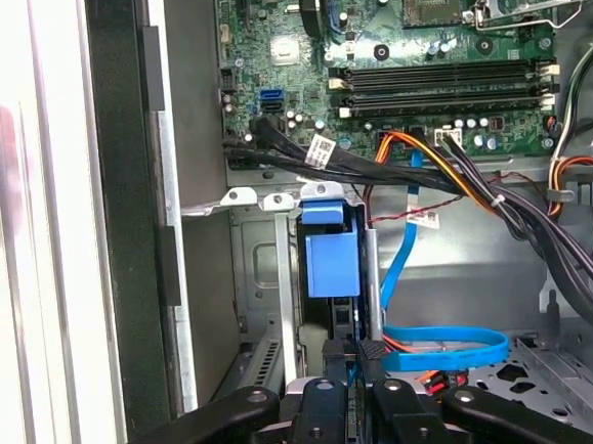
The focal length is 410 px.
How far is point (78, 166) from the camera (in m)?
0.334
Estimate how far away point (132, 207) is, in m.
0.154
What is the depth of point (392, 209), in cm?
32.6
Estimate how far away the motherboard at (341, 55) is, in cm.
30.3
